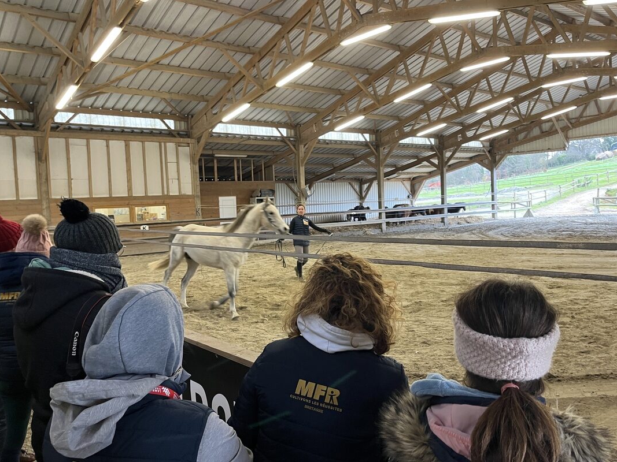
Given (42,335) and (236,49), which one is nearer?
(42,335)

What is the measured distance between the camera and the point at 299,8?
9.40 m

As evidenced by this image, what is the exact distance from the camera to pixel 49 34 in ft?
25.8

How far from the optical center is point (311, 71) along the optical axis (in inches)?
492

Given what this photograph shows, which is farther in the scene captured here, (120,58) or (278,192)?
(278,192)

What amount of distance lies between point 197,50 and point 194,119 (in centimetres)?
391

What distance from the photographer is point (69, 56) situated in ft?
25.7

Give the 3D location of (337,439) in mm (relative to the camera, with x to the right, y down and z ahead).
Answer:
(80, 574, 1195)

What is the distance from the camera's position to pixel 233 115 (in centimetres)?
1234

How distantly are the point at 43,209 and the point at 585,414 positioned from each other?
1311cm

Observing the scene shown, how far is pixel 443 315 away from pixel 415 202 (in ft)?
77.5

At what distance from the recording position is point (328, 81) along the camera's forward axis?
44.2ft

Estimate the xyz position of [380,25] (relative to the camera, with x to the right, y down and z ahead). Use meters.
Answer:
(1.25, -3.60, 7.55)

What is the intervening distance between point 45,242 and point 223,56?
381 inches

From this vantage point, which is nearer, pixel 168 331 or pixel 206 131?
pixel 168 331

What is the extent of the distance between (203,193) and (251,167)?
2.58 m

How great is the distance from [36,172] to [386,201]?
17545 millimetres

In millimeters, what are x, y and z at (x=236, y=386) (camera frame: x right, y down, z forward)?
(-363, 789, 2207)

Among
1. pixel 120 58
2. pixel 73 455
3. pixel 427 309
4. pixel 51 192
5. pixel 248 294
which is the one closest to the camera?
pixel 73 455

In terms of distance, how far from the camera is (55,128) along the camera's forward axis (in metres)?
12.2

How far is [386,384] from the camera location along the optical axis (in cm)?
122

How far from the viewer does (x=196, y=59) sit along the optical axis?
10.8 m

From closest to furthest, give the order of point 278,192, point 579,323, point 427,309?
point 579,323, point 427,309, point 278,192
